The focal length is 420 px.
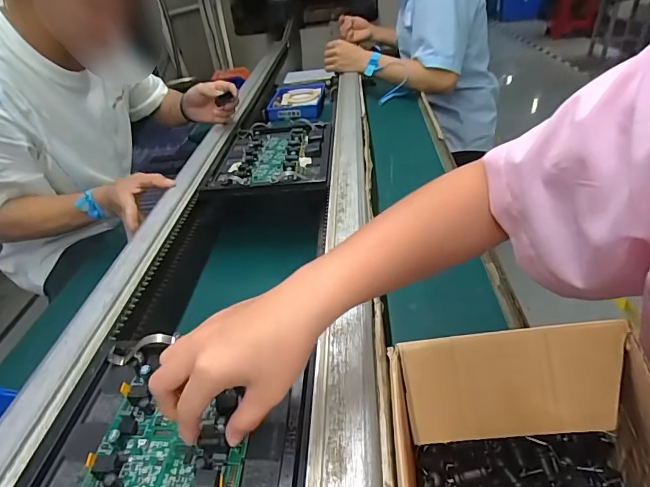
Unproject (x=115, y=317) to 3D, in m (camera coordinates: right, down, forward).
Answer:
(-0.221, 0.079, 0.438)

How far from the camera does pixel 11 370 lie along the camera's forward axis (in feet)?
1.832

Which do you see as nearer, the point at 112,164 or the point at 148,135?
the point at 112,164

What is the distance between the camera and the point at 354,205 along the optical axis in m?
0.558

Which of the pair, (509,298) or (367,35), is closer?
(509,298)

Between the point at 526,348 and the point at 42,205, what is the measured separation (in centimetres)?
73.4

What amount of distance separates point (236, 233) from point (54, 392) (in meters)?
0.386

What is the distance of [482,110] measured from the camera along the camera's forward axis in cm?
115.9

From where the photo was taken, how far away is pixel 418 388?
27.3cm

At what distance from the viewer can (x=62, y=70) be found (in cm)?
70.6

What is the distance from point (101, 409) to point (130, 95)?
752 mm

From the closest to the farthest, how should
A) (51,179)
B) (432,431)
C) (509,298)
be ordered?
1. (432,431)
2. (509,298)
3. (51,179)

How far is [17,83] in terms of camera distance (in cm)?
64.0

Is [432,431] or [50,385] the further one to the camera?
[50,385]

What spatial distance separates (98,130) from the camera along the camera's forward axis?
80.6cm

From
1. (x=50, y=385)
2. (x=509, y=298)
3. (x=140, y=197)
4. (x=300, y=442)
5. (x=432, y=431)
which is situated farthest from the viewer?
(x=140, y=197)

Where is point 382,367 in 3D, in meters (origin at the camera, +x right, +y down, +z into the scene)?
(0.048, 0.104, 0.356)

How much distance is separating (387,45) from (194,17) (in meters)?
0.777

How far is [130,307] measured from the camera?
459 mm

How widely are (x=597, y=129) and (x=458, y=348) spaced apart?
15.0 cm

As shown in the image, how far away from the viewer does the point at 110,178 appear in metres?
0.823

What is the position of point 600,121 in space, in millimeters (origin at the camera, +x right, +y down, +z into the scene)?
(155, -68, 246)
